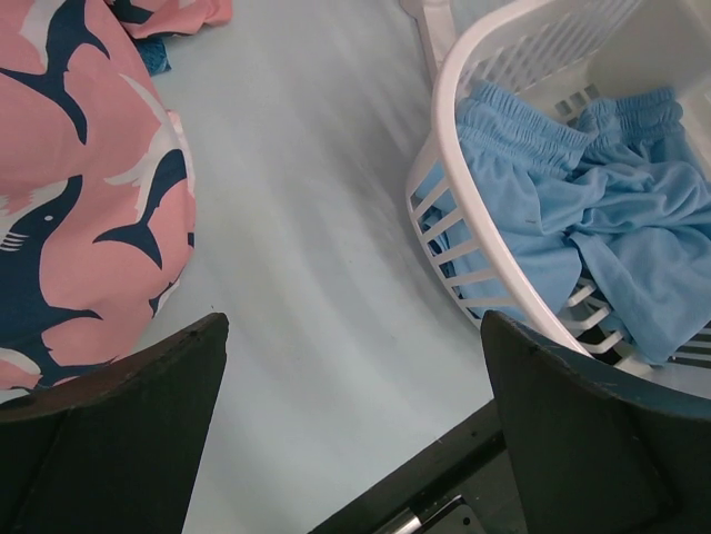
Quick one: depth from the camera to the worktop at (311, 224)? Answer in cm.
39.1 centimetres, roughly.
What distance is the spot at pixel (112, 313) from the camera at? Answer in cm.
I'd estimate 28.3 centimetres.
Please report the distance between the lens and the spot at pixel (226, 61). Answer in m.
Looks like 0.400 metres.
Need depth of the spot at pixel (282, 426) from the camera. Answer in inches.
I'd estimate 14.2 inches.
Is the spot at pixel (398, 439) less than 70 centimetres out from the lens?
Yes
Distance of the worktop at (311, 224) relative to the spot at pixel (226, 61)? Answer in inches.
It's about 6.8 inches.
